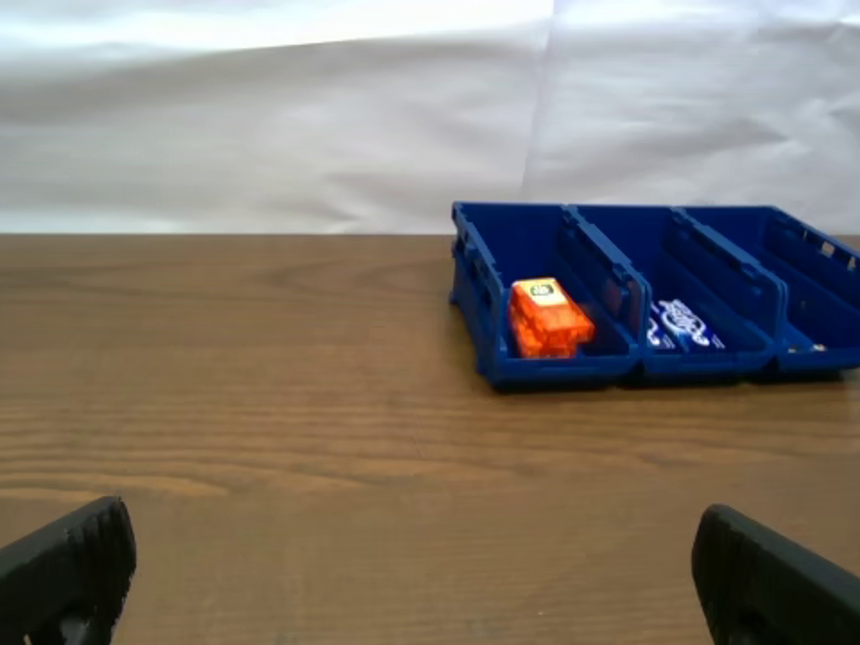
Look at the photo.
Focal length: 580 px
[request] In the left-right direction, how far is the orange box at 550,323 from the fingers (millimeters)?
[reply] right: 83 millimeters
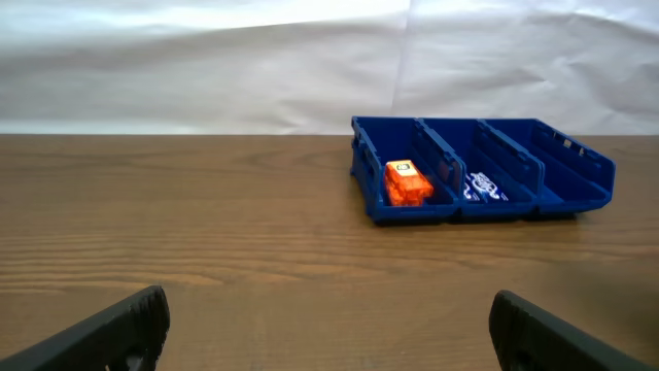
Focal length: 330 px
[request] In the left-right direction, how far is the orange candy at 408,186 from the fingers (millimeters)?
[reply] right: 84 millimeters
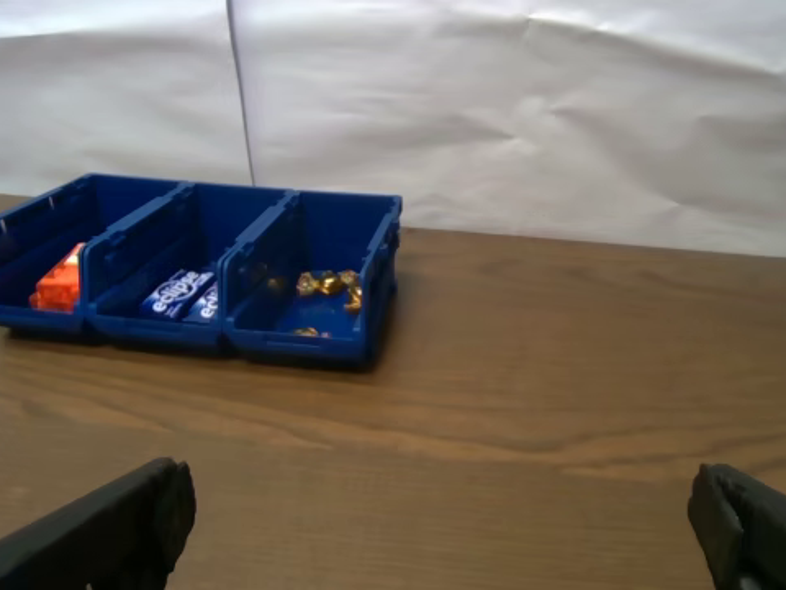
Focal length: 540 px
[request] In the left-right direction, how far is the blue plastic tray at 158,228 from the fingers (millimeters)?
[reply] left: 241 millimeters
